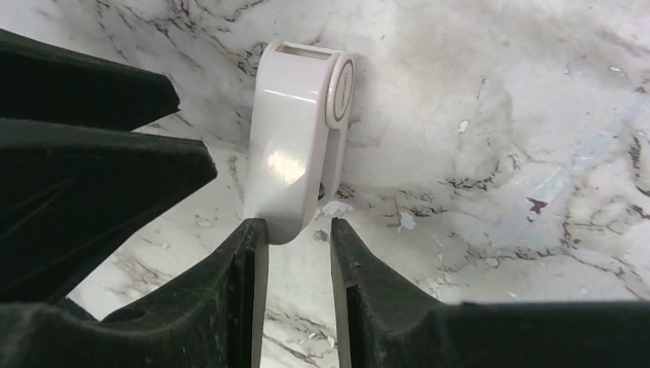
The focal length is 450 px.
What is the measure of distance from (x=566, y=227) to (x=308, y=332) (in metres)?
0.123

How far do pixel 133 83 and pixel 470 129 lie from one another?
11.3 centimetres

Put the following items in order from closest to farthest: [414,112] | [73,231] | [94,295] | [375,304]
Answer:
[375,304], [73,231], [414,112], [94,295]

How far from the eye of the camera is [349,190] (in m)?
0.179

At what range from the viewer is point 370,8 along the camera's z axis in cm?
14.9

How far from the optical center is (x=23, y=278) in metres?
0.110

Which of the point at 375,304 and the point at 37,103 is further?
the point at 37,103

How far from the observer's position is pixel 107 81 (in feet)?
0.440

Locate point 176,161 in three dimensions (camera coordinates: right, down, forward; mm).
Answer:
(-40, -6, 118)

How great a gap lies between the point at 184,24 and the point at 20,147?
98 mm

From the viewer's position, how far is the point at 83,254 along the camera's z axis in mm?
118

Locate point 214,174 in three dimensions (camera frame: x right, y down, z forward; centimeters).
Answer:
(-3.3, -0.3, 13.1)

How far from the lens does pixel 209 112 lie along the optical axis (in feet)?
0.605

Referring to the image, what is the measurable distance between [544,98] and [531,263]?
6.2 cm

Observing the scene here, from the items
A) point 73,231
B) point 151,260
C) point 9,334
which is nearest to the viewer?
point 9,334

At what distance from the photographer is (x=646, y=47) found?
0.426 feet

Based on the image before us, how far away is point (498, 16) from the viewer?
13.8cm

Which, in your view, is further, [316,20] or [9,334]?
[316,20]

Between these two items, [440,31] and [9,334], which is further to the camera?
[440,31]

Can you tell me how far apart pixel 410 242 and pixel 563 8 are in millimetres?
96

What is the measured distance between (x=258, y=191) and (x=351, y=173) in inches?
1.74

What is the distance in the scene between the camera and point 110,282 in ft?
0.817

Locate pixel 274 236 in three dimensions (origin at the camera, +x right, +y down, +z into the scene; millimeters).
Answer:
(-17, 18, 150)
